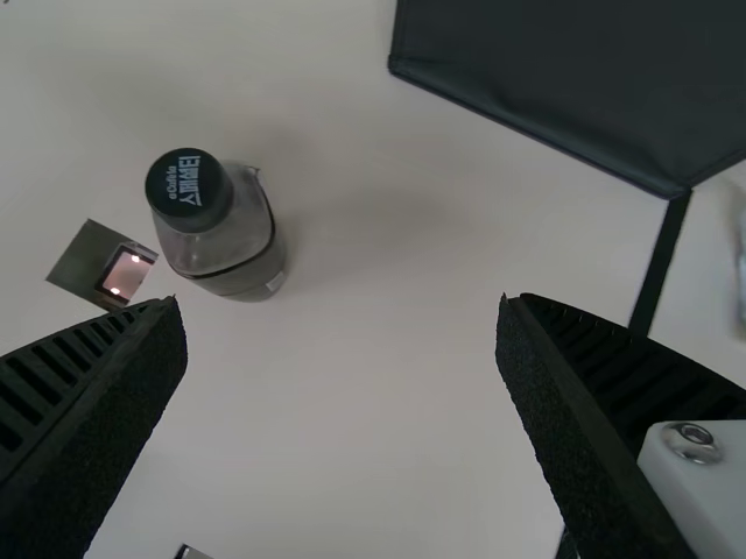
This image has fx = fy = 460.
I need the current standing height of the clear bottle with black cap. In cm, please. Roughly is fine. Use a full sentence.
The clear bottle with black cap rises 16 centimeters from the work surface.
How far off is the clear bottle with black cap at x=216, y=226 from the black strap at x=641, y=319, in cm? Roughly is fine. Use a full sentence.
The real-world distance between the black strap at x=641, y=319 and the clear bottle with black cap at x=216, y=226 is approximately 35 centimeters.
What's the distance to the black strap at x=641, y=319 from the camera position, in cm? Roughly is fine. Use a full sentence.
The picture puts the black strap at x=641, y=319 at a depth of 39 centimeters.
